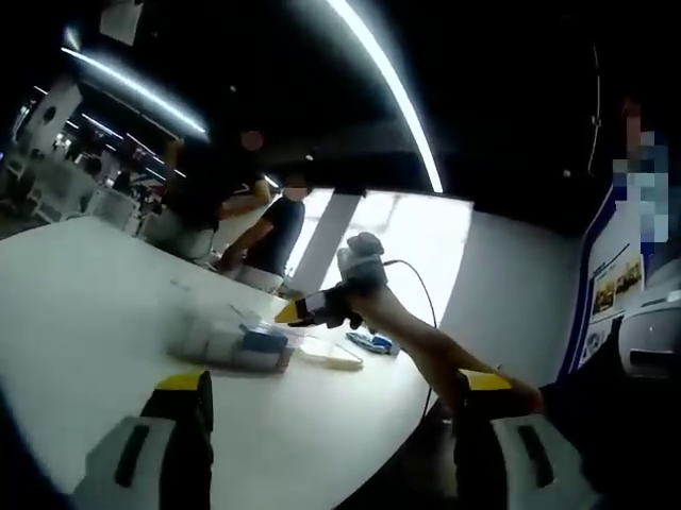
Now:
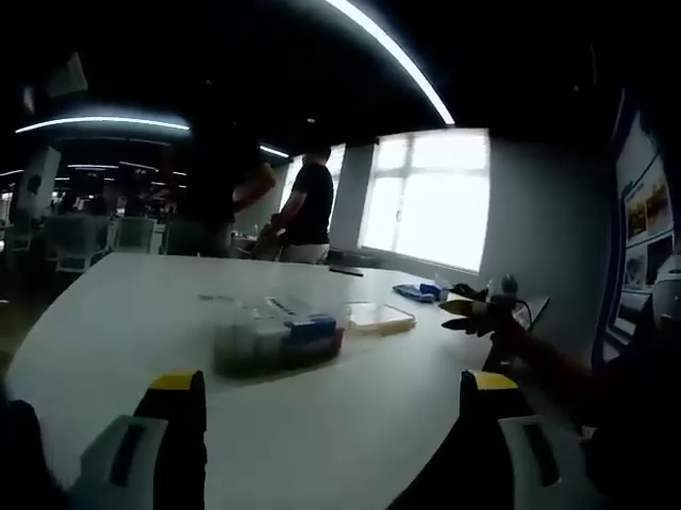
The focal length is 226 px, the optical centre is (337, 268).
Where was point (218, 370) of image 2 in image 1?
[168, 352]
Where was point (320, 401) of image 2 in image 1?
[259, 405]
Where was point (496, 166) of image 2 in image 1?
[474, 236]
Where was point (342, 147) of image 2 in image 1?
[329, 191]
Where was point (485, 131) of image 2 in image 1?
[470, 204]
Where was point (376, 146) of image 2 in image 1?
[362, 198]
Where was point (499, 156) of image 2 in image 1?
[478, 228]
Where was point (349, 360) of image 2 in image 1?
[292, 380]
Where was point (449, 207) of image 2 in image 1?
[418, 270]
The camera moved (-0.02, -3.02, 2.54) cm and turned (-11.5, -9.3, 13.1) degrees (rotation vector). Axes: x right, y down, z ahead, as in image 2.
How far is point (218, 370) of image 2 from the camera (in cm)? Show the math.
In image 1: (168, 352)
Lens distortion: too large to triangulate
Depth by eye ≈ 24.3 cm
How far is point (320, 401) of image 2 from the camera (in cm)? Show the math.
In image 1: (259, 405)
Lens distortion: too large to triangulate
Depth by eye ≈ 23.5 cm
